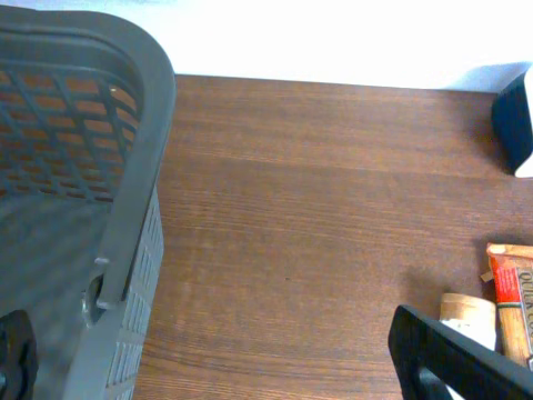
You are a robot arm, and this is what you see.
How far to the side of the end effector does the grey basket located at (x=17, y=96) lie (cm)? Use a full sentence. The side-to-side move that centers the gripper on the grey basket is 16.6 cm to the left.
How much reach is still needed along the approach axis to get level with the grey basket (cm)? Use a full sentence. To be level with the grey basket, the gripper must still advance 23.8 cm.
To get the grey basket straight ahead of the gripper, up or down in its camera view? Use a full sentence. For the fingers to point right at the grey basket, the wrist-cam view says move up.
